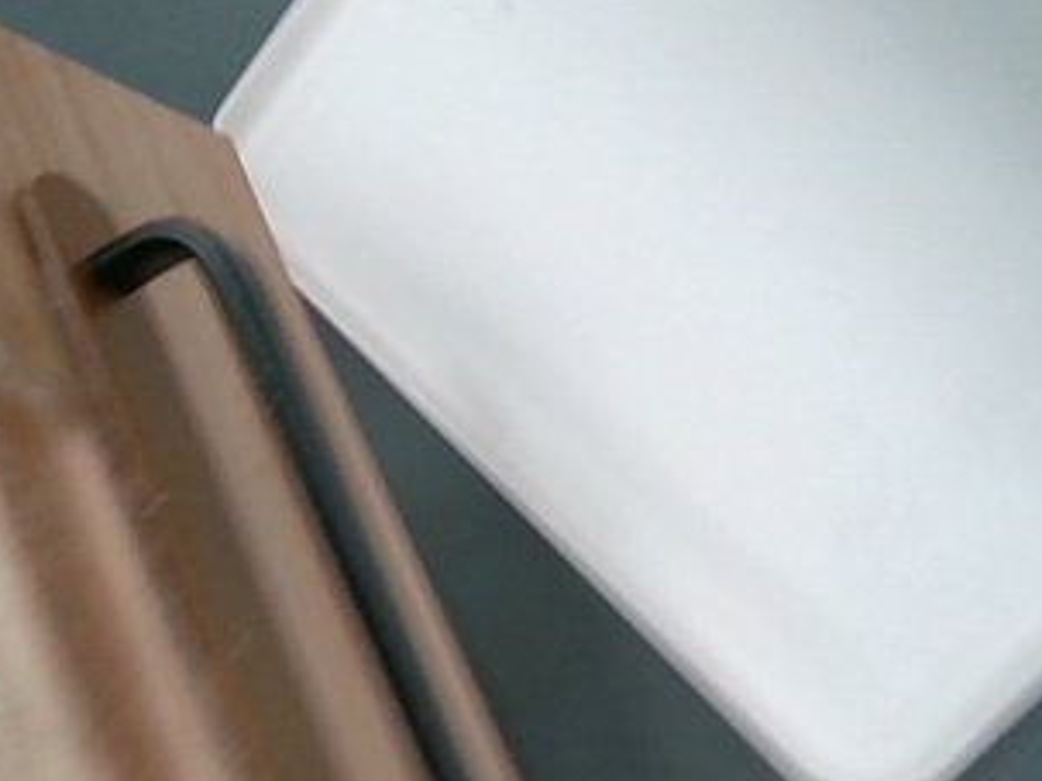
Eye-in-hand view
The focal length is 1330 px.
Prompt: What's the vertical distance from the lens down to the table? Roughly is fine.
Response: It's 49 centimetres up.

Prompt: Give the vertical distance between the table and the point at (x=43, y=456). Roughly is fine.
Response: Its height is 32 centimetres.

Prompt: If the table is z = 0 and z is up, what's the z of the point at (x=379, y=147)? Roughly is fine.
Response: It's 0 centimetres up.

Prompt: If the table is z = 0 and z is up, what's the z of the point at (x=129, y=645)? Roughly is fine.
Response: It's 32 centimetres up.

